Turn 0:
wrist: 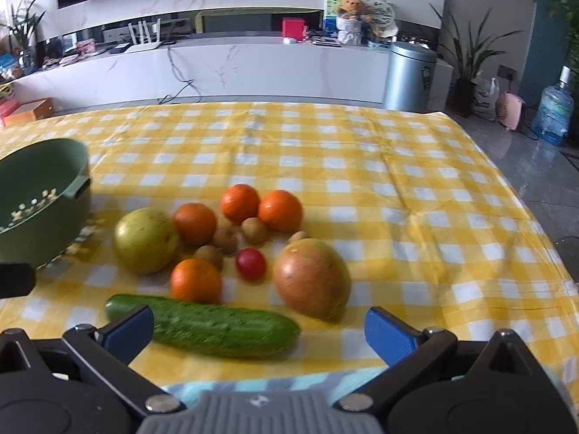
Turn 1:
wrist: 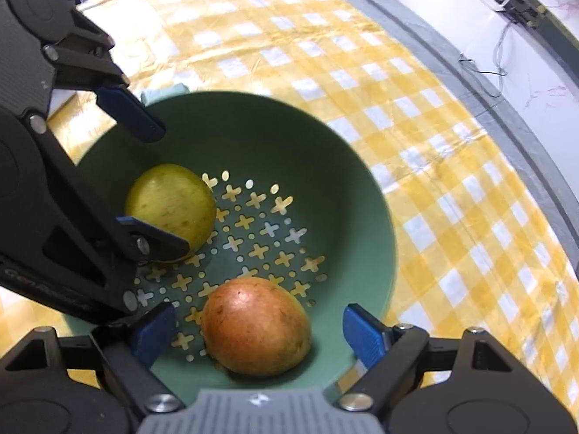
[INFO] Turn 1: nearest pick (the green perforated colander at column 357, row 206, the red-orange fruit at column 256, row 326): The red-orange fruit
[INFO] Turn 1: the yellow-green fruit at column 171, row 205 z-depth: 19.1 centimetres
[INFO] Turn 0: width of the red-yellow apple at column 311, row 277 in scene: 6.4 centimetres
